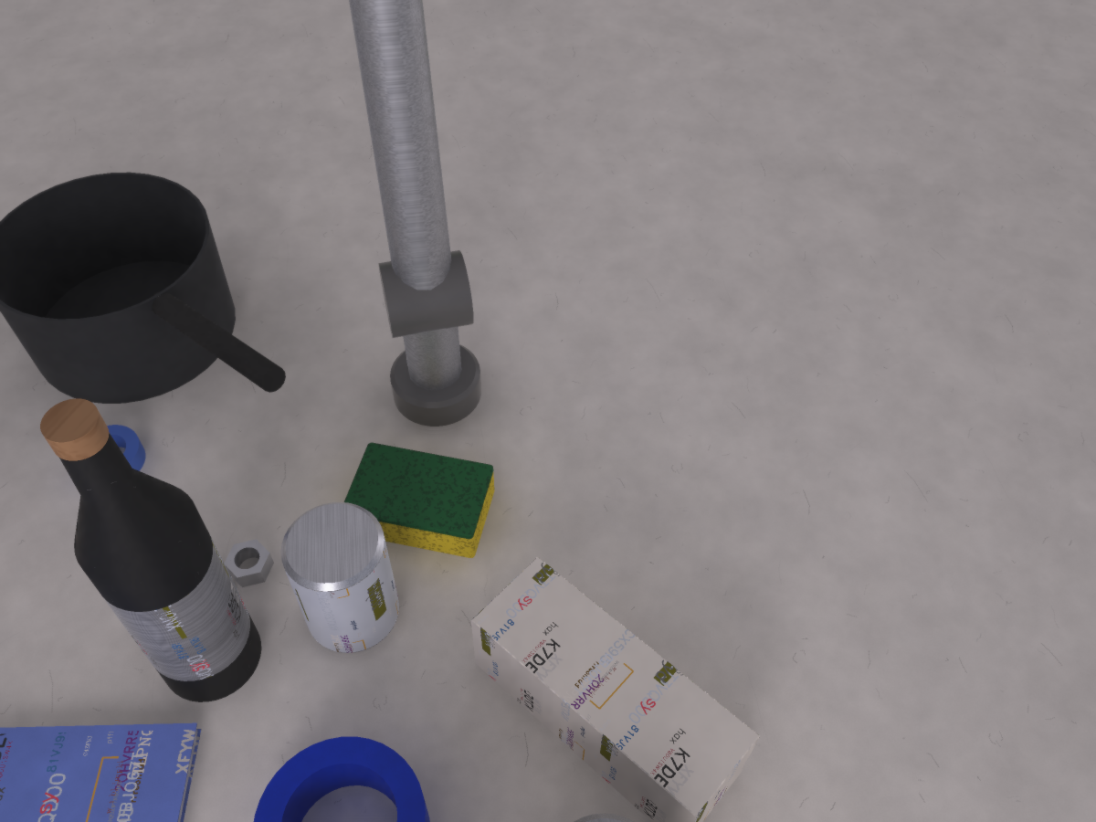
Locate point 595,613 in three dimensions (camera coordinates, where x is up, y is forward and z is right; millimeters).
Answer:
(-147, 706, 35)

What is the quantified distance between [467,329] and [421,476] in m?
0.211

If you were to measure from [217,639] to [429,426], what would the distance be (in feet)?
0.944

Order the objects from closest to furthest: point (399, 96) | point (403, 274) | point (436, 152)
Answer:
point (399, 96)
point (436, 152)
point (403, 274)

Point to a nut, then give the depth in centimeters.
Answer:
(245, 553), 80.9 centimeters

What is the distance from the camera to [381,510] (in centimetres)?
80.3

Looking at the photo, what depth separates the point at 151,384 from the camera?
35.77 inches

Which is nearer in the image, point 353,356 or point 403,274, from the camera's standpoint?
point 403,274

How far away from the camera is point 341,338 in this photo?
97.2 cm

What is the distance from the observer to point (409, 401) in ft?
2.894

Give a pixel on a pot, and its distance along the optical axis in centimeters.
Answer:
(117,268), 102.4 centimeters

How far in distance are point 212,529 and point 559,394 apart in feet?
1.100

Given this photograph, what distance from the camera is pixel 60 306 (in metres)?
0.988

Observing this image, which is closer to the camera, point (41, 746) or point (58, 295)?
point (41, 746)

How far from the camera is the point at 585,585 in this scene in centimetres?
80.5

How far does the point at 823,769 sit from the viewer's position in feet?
2.344

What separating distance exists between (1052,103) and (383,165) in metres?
0.945

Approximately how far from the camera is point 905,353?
971 millimetres

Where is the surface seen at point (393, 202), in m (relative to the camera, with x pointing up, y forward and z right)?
(0.159, 0.741, -0.118)
